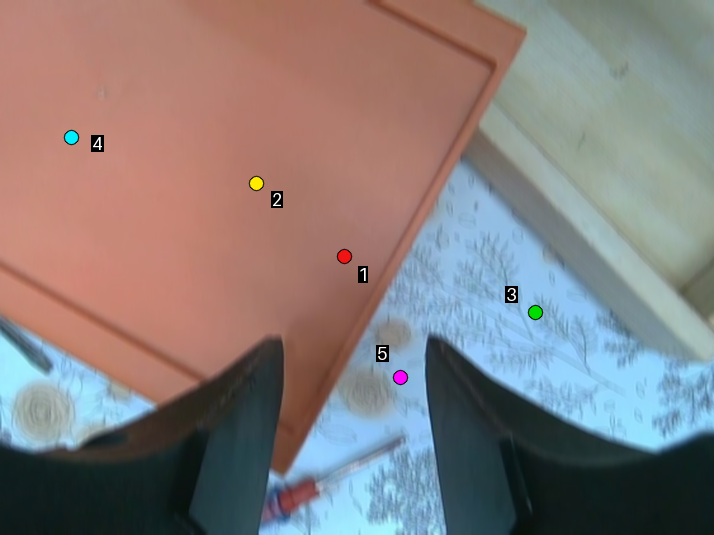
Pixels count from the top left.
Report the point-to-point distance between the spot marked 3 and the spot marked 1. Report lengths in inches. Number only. 7.1
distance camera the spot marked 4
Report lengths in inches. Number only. 6.6
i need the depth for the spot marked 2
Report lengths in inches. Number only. 6.5
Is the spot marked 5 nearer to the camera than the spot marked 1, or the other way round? spot marked 1
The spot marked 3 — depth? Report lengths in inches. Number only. 11.8
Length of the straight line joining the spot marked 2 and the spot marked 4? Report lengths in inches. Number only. 2.5
